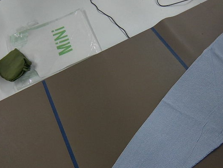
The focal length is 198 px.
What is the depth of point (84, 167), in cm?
49.6
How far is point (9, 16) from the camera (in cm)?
95.1
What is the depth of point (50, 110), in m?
0.580
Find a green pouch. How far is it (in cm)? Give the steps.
Location: (11, 66)
Opposite edges: (0, 76), (25, 56)
Apparent size = sqrt((25 - 0)^2 + (76 - 56)^2) = 32 px
True size: about 11.8 cm
Depth = focal length * true size / apparent size = 198 * 11.8 / 32 = 73.0 cm
